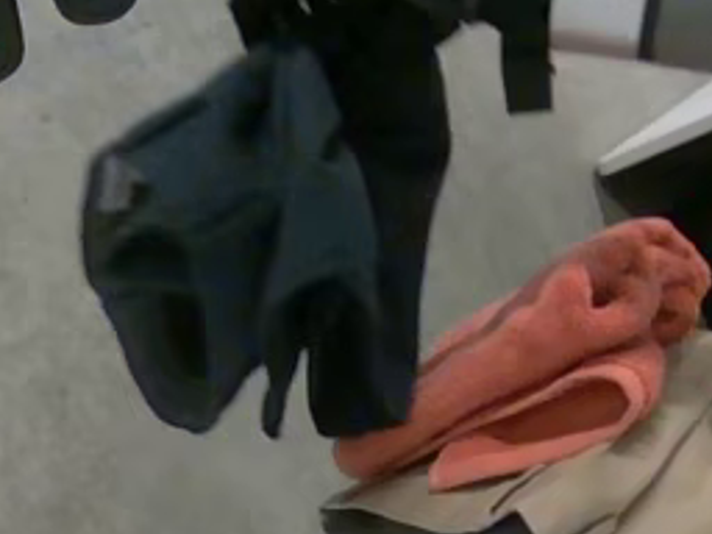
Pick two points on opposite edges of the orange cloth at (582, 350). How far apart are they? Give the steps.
Physical size ≈ 21.4 cm
Edge pixels: (414, 463), (708, 267)
Size in pixels = √((708 − 414)² + (463 − 267)²) = 353 px
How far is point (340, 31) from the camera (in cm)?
54.9
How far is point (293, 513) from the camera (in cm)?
106.5
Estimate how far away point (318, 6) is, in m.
0.55
